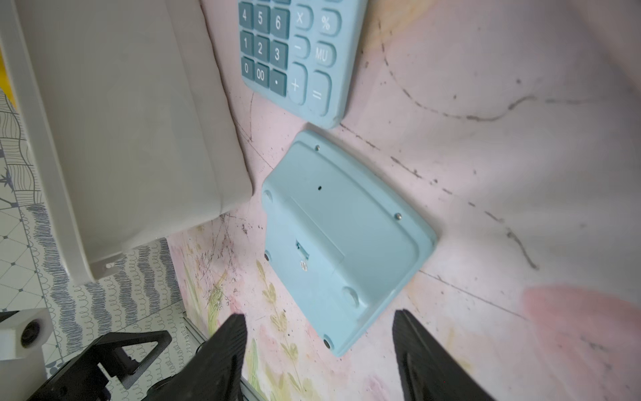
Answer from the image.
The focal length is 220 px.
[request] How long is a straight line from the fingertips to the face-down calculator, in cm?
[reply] About 5.4 centimetres.
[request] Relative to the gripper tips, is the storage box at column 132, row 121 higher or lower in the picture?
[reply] Higher.
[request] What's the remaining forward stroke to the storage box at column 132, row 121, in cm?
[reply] About 10.9 centimetres.
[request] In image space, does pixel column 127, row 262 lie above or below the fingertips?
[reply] Above.
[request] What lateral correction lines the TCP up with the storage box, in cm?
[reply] Left 13.9 centimetres.
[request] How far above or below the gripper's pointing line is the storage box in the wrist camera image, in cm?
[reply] Up 6.0 centimetres.
